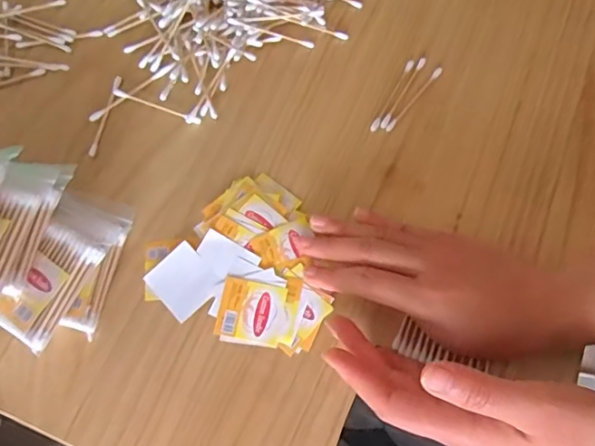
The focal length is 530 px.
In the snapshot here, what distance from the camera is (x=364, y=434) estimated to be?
0.33 metres

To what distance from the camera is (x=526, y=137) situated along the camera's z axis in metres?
0.40

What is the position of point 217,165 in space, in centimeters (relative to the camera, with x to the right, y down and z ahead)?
(-6.0, -4.3, 39.5)

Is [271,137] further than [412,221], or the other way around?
[271,137]

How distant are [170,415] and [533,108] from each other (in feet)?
1.12

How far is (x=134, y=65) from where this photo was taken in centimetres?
43.1

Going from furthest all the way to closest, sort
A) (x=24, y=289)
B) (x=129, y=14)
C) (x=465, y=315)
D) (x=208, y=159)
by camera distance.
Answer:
(x=129, y=14) > (x=208, y=159) > (x=24, y=289) > (x=465, y=315)

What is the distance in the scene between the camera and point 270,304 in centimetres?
35.4

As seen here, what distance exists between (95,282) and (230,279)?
89 millimetres

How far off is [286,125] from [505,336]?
21.7cm

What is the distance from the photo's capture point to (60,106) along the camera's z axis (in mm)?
424

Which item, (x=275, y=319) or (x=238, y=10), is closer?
(x=275, y=319)

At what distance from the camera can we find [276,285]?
0.36 meters

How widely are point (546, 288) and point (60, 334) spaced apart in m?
0.31

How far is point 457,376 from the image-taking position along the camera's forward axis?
24.9 centimetres

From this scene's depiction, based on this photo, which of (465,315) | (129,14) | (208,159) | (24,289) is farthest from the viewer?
(129,14)

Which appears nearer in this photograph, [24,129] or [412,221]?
[412,221]

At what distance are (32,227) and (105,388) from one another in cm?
11.3

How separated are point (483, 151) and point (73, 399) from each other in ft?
1.09

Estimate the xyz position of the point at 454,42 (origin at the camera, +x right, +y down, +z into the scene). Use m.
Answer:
(0.126, -0.145, 0.427)

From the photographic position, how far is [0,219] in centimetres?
32.3

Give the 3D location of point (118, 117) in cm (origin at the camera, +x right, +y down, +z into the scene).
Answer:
(-13.9, -8.2, 41.1)

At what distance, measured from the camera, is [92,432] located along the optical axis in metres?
0.33
